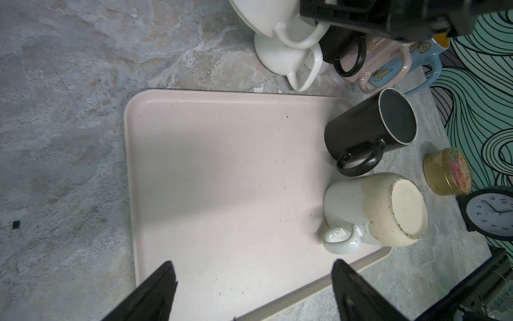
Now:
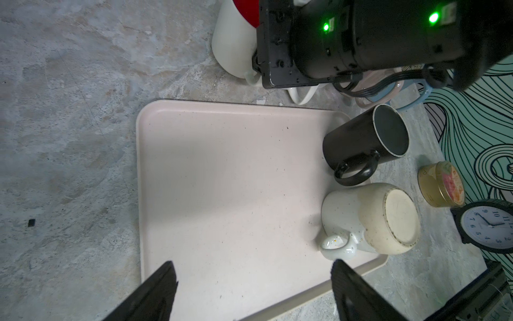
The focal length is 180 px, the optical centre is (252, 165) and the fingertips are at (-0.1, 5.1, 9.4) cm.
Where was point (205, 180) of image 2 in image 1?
[201, 174]
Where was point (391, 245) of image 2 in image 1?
[397, 237]
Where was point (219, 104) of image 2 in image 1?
[213, 92]
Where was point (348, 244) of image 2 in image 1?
[351, 237]
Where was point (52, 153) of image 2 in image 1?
[34, 150]
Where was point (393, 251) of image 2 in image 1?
[399, 244]
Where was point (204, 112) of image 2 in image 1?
[198, 102]
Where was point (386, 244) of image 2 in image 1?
[392, 237]
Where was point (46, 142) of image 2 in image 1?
[27, 138]
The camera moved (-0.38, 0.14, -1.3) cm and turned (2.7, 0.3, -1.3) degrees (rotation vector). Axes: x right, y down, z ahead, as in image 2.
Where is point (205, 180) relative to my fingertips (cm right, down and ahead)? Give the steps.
Match in image 1: (201, 174)
Lens distortion: small
With the camera's turn undone = (201, 174) rotated by (-2.7, -0.3, 1.3) degrees = (200, 181)
Parallax in x = 200 − 205 = -5 px, too small to triangulate
Depth ≈ 23.6 cm
Right of the camera ≈ -6.2 cm
Down from the camera ≈ 1.8 cm
From the fingertips = (right, down, depth) − fingertips = (-6.2, 1.8, 23.6) − (-0.1, 5.1, 9.4) = (-6.1, -3.3, 14.2) cm
Between the fingers? no
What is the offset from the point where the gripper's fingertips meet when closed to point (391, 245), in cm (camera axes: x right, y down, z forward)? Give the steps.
Match in image 1: (397, 237)
Lens distortion: small
With the camera's turn undone = (397, 237) rotated by (-2.7, -0.3, 1.3) degrees = (397, 250)
Parallax in x = 397 − 391 = 6 px, too small to triangulate
Depth ≈ 21.2 cm
Right of the camera ≈ 16.4 cm
Down from the camera ≈ 8.8 cm
From the fingertips = (right, down, depth) − fingertips = (16.4, 8.8, 21.2) − (-0.1, 5.1, 9.4) = (16.5, 3.7, 11.8) cm
Between the fingers? no
